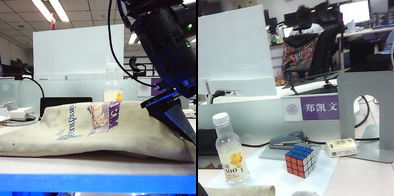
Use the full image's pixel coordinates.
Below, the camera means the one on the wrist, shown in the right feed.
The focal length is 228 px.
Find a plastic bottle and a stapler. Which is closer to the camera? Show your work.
Plastic bottle: at (230, 157), depth ≈ 58.1 cm
Stapler: at (286, 140), depth ≈ 73.6 cm
Comparison: 58.1 < 73.6
Closer: plastic bottle
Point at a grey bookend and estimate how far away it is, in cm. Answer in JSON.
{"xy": [369, 117], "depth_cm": 86.5}
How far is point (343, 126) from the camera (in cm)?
70.1
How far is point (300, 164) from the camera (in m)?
0.594
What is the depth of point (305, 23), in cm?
291.3
